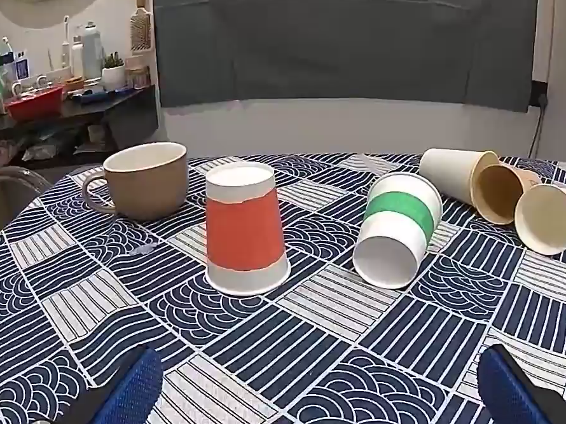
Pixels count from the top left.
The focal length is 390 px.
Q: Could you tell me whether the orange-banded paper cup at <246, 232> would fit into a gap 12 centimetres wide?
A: Yes.
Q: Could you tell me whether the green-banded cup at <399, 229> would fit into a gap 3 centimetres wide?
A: No.
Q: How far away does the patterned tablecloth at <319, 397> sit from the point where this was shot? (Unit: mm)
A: The depth is 224 millimetres.
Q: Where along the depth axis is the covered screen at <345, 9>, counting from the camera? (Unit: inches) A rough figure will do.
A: Somewhere near 37 inches.
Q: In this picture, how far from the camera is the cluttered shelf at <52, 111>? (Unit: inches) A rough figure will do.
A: Around 31 inches.
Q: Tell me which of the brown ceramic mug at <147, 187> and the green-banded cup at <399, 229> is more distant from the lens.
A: The brown ceramic mug is farther.
